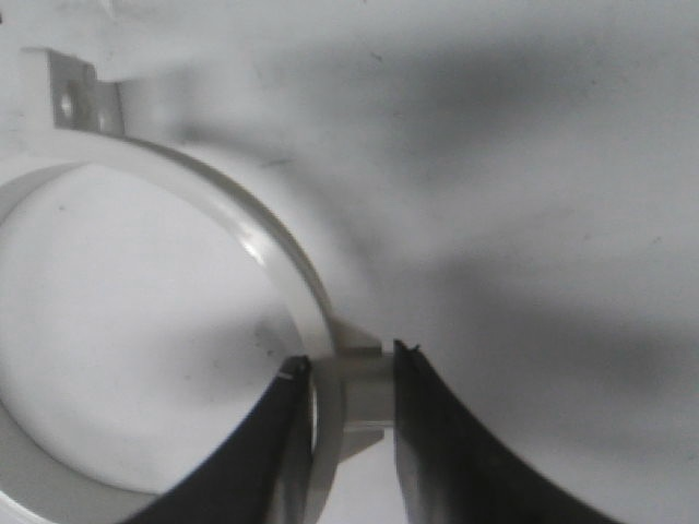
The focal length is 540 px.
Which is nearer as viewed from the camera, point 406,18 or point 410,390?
point 410,390

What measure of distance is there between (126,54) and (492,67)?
104mm

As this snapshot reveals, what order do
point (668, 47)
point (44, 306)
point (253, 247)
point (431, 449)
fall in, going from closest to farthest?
point (431, 449)
point (253, 247)
point (668, 47)
point (44, 306)

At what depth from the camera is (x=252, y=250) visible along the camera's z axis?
11.2 cm

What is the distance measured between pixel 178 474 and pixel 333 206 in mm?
102

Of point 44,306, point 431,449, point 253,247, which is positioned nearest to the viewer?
point 431,449

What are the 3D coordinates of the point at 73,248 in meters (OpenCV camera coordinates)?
(-0.084, 0.000, 0.167)

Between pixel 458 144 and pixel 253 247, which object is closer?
pixel 253 247

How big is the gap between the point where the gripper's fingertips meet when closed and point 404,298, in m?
0.05

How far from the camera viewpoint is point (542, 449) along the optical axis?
0.560 ft

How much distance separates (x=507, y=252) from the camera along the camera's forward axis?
16.0cm

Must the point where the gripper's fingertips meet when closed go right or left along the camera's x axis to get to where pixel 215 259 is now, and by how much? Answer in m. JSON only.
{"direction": "left", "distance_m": 0.043}

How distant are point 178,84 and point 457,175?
3.33 inches

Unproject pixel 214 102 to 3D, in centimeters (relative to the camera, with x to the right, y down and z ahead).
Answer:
(-3.8, -4.3, 15.6)

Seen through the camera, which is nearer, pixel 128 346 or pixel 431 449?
pixel 431 449

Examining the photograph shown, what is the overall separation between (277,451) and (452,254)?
0.10m

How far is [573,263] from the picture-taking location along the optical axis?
16.0 centimetres

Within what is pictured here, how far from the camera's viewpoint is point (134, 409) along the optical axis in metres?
0.17

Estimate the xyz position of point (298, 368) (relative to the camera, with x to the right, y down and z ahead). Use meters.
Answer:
(-0.009, 0.023, 0.105)

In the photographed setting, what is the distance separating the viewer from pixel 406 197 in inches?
6.24

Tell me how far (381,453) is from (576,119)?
0.12 metres

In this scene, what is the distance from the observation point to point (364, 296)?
0.539 feet

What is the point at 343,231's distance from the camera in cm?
16.1

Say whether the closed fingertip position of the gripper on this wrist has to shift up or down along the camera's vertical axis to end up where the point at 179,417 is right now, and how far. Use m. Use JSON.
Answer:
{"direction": "down", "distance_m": 0.022}

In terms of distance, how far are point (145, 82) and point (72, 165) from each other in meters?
0.03

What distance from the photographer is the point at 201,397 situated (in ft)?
0.57

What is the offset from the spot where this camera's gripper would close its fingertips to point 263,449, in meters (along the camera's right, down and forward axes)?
(-0.015, -0.003, -0.039)
